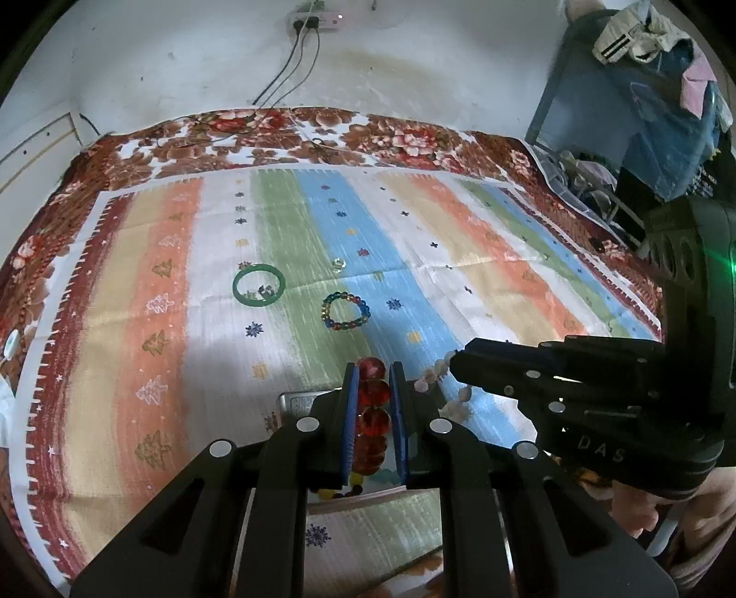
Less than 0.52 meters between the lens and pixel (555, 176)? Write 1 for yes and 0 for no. 0
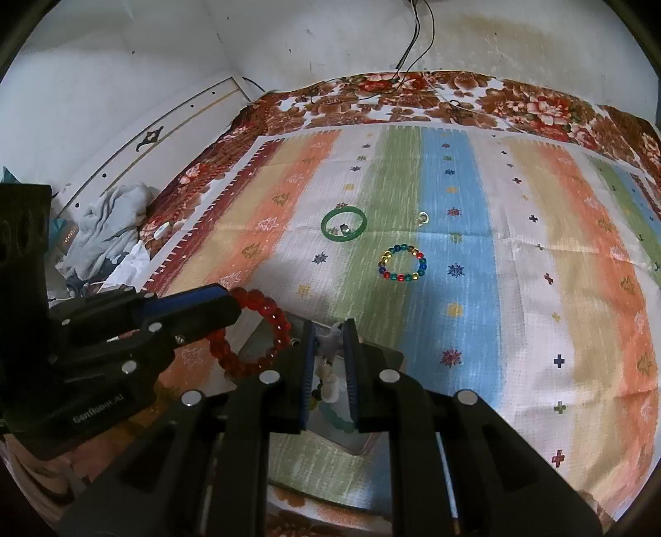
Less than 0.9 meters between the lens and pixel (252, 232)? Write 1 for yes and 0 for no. 1
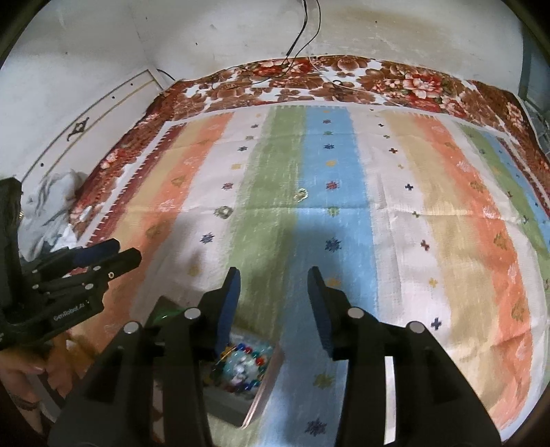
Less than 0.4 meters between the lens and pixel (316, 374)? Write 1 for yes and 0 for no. 1
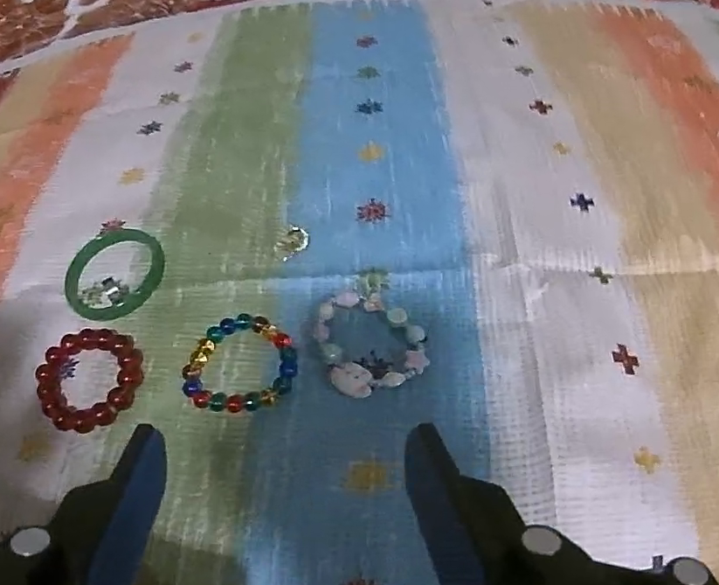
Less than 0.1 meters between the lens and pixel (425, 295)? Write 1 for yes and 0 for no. 0
